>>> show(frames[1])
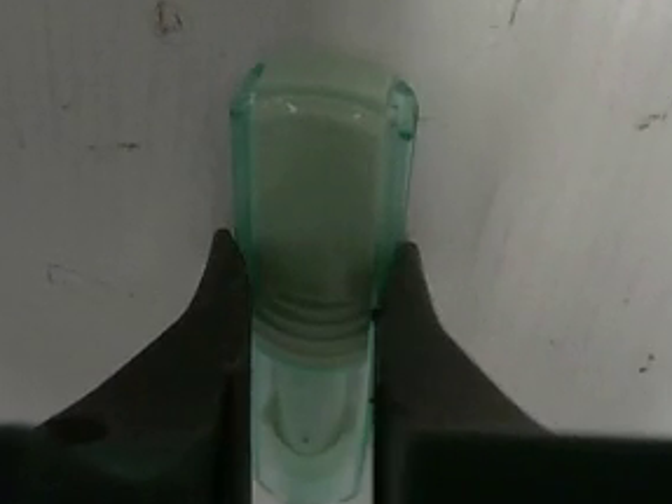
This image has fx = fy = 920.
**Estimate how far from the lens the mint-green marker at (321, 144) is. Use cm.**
12.9

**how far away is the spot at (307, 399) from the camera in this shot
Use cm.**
15.3

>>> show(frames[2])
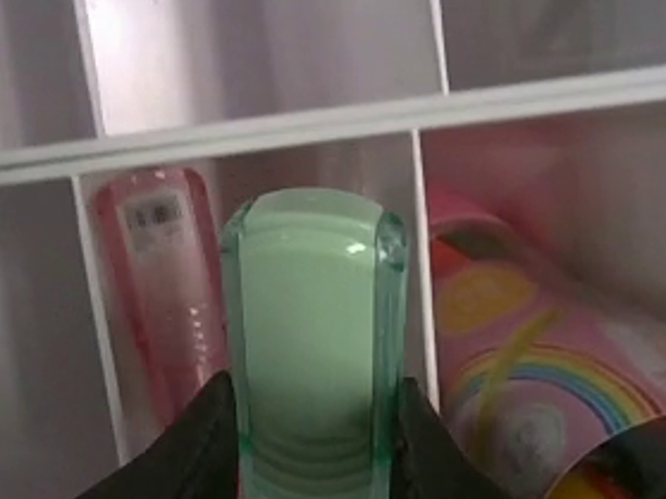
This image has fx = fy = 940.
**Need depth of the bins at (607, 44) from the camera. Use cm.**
16.5

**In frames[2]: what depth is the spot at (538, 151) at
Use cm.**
18.7

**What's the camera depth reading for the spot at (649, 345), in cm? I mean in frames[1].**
15.6

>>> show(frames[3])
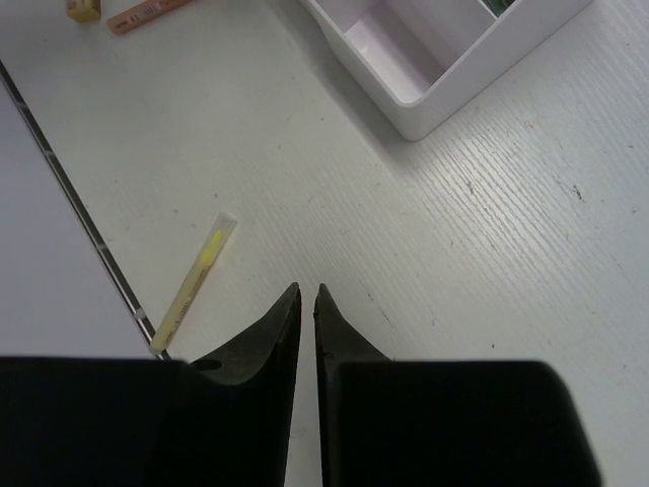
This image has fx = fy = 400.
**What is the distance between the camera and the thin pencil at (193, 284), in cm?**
28.9

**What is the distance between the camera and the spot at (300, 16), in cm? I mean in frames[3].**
27.7

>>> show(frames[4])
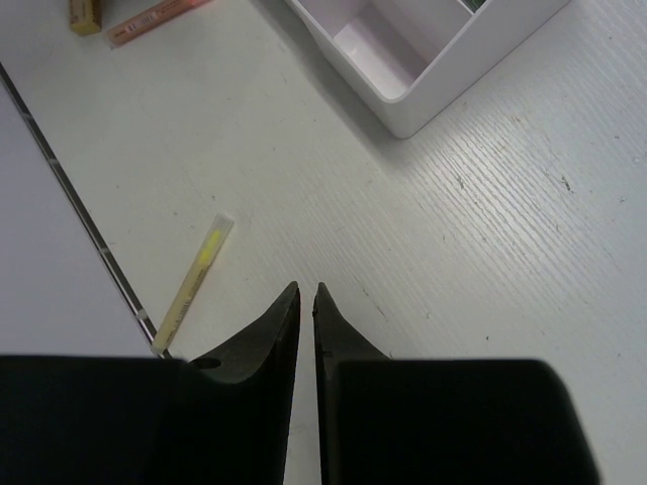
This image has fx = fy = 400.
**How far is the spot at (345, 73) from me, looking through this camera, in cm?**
24.7

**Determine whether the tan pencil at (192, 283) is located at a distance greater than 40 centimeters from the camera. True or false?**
False.

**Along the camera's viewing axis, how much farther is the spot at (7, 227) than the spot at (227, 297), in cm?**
5.7

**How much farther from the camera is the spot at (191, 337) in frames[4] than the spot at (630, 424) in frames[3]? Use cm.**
7.5

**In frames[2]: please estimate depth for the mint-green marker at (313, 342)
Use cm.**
13.6

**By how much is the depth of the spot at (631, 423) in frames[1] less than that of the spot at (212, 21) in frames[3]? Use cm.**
12.9

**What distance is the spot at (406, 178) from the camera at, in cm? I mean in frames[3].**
25.9

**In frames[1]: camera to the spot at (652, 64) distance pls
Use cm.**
12.8

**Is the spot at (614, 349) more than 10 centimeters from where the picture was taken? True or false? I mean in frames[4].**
True.

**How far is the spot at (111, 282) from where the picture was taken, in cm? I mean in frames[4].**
32.1

